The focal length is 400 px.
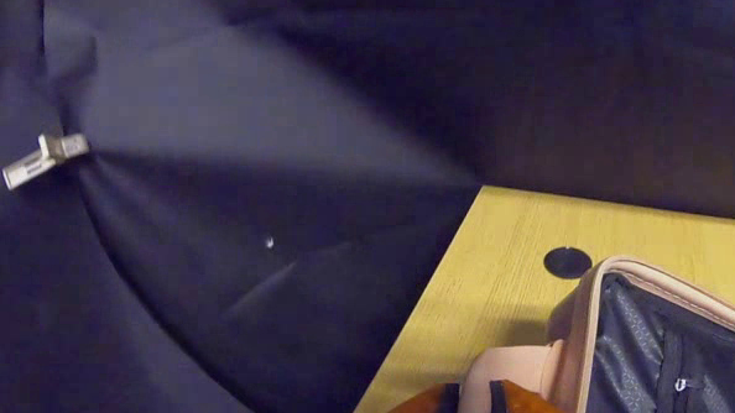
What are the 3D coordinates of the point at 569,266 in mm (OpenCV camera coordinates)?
(221, 78, 393)

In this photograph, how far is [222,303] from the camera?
47.1 centimetres

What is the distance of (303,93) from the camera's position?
423 mm

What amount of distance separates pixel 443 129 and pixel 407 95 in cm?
6.3

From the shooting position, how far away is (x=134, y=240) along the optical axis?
399 millimetres

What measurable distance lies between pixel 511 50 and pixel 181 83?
0.338 m

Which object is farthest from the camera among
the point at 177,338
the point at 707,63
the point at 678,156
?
the point at 177,338

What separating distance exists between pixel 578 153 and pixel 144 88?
48.7 centimetres

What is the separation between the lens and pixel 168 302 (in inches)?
16.99

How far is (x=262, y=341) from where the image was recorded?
1.643 feet

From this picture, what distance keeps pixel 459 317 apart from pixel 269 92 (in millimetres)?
336

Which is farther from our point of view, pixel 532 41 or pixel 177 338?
pixel 177 338

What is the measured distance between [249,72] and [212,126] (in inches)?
3.00

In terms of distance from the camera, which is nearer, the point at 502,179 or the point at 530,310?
the point at 530,310

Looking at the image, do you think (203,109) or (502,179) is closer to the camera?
(203,109)

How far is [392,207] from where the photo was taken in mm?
519

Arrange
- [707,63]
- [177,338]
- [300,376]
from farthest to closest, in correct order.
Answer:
[300,376], [177,338], [707,63]

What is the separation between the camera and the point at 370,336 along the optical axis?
0.557m

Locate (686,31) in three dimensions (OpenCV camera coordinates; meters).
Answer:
(0.245, -0.167, 0.213)

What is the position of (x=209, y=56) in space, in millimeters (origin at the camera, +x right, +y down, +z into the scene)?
(-181, -177, 379)

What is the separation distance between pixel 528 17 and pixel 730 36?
180mm

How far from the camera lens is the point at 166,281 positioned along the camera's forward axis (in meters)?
0.428

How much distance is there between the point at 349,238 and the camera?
527mm
